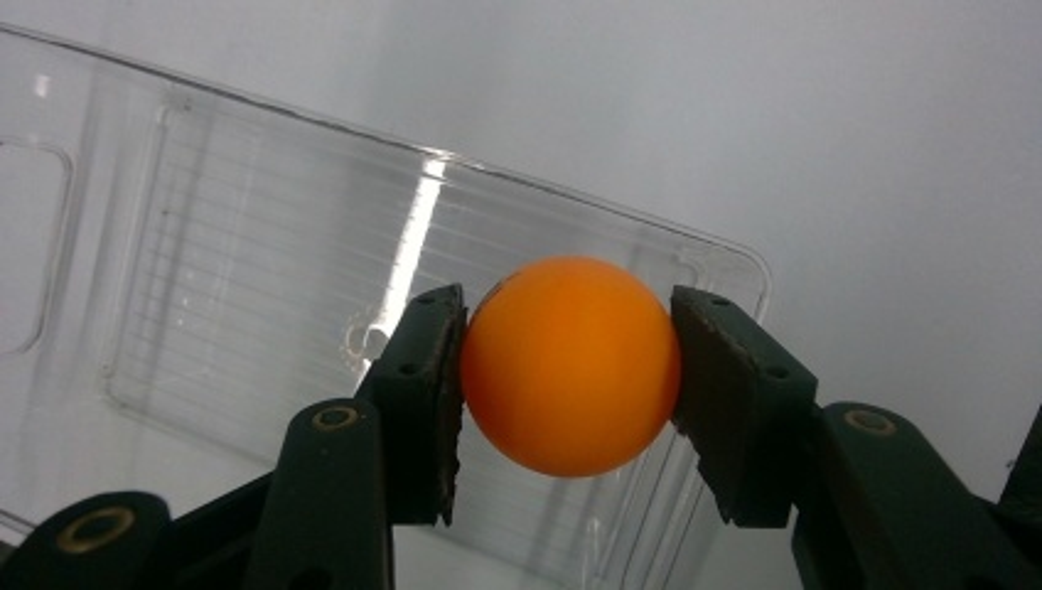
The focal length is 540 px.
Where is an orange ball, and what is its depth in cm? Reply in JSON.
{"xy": [568, 357], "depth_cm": 7.6}
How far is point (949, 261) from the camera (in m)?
0.197
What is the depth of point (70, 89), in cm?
25.5
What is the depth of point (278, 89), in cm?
23.6
